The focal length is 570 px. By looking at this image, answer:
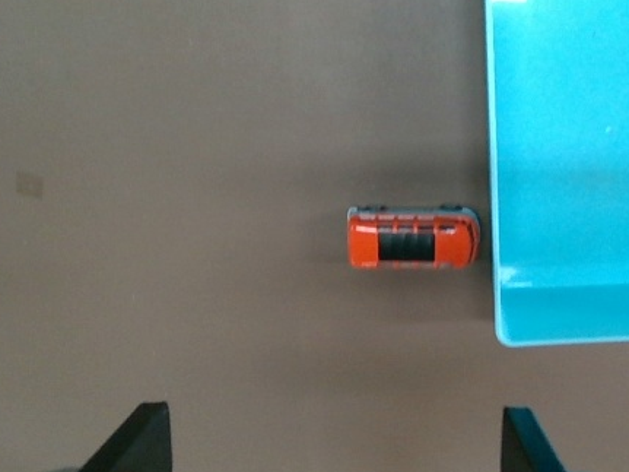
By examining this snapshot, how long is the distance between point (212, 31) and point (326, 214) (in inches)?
7.84

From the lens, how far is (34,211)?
612mm

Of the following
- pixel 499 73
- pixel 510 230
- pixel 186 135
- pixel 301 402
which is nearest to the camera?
pixel 499 73

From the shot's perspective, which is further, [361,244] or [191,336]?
[191,336]

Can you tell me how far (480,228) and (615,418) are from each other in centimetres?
24.8

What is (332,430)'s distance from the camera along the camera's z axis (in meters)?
0.619

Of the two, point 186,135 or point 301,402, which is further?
point 301,402

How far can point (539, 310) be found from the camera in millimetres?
482

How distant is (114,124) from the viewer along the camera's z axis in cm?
56.9

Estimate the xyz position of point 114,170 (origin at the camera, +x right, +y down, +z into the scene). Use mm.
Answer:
(-196, -66, 582)

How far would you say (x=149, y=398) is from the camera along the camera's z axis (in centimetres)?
65.1

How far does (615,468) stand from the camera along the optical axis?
22.44 inches

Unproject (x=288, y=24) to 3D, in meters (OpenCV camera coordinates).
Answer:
(-0.023, -0.192, 0.510)

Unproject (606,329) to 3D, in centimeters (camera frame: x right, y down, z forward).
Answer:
(23.3, 7.5, 43.1)

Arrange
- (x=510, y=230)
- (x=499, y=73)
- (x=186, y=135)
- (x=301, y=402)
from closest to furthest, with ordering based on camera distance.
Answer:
(x=499, y=73) < (x=510, y=230) < (x=186, y=135) < (x=301, y=402)

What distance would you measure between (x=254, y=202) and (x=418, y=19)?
0.757 ft

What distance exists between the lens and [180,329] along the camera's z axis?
2.032 ft

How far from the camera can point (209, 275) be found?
59.5 cm

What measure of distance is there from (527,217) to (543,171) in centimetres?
4.5

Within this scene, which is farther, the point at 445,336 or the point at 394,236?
the point at 445,336

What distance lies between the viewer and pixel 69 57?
55.9 cm

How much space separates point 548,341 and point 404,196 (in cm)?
18.7

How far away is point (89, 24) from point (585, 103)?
464mm
